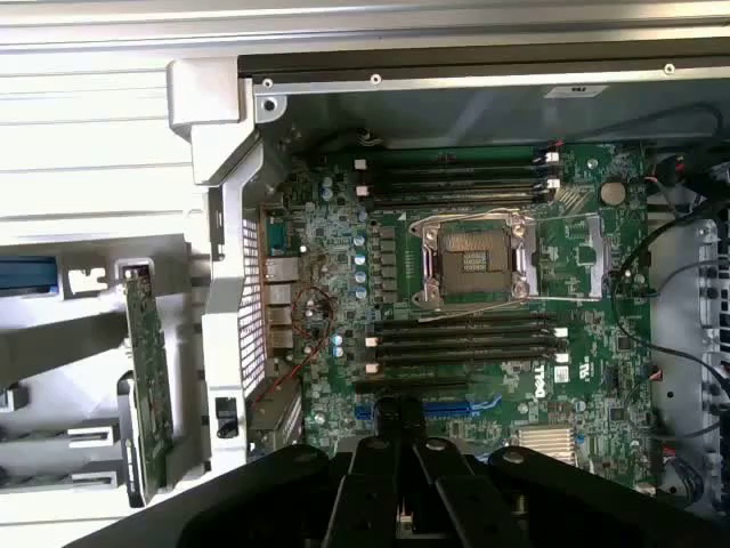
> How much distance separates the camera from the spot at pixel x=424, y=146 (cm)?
35 cm
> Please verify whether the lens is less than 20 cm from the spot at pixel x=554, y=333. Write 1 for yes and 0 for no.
0
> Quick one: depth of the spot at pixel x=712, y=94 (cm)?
25 cm
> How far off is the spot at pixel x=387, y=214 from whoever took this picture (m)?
0.36 m
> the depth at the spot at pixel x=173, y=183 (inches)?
15 in
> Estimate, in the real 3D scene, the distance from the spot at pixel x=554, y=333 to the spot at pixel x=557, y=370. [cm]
3 cm
